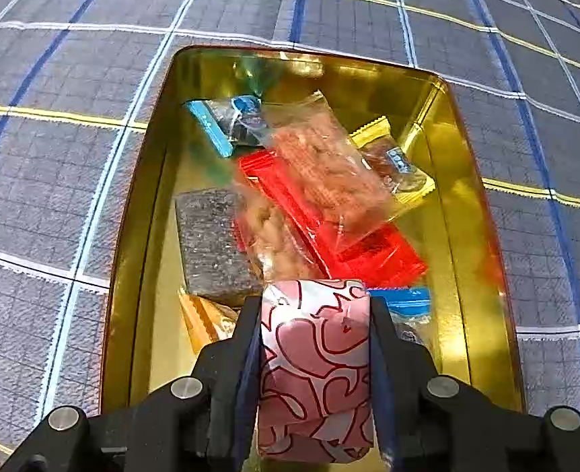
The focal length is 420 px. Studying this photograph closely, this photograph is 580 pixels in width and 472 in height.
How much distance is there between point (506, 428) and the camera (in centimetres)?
6.4

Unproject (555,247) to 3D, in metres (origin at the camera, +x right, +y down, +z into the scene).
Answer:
(0.189, 0.011, 0.253)

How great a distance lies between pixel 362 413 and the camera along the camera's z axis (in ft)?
0.332

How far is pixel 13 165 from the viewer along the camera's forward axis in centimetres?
23.2

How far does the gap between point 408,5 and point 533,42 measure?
0.542 feet

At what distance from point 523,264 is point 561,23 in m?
0.432

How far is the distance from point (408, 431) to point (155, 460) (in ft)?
0.144

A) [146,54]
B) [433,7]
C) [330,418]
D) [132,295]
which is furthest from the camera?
[433,7]

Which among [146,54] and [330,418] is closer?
[330,418]

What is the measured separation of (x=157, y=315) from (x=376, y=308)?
0.440ft

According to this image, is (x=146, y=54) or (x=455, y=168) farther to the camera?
(x=146, y=54)

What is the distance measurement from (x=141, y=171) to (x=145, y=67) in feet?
0.461

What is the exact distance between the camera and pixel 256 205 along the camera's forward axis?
0.639 feet

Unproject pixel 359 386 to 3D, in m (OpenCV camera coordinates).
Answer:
(0.017, 0.039, 0.101)

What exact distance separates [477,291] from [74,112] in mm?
285

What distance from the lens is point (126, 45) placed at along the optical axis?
0.969 ft

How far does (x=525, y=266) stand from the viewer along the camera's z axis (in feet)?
0.796

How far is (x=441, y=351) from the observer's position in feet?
0.689

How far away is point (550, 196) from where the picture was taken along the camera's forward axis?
0.899 ft

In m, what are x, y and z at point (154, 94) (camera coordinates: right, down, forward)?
(-0.098, -0.099, 0.273)

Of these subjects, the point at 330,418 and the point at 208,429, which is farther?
the point at 330,418

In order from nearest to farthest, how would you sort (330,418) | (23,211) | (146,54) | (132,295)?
1. (330,418)
2. (132,295)
3. (23,211)
4. (146,54)

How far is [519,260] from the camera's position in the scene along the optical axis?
24.5cm
